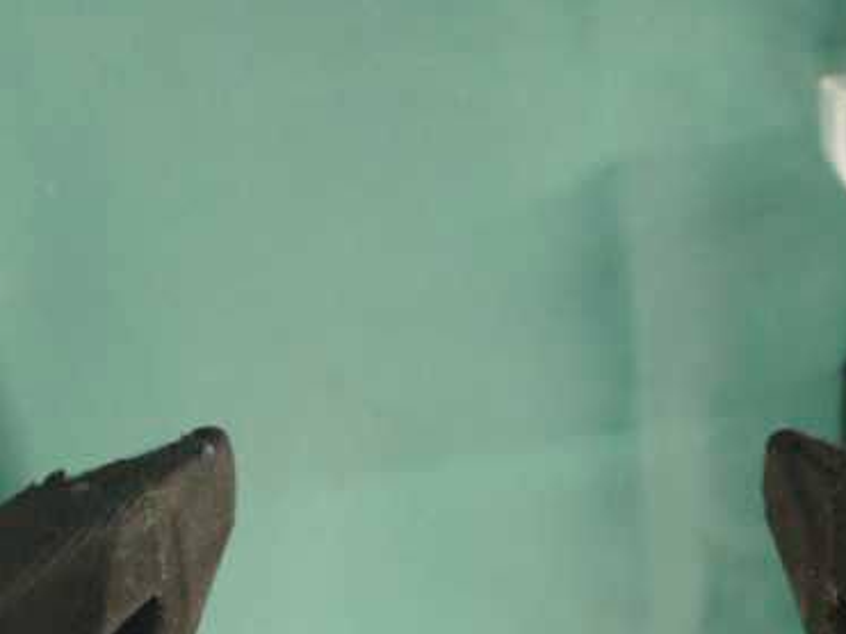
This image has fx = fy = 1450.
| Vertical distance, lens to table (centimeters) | 36.0 |
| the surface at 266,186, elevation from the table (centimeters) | 0.0 |
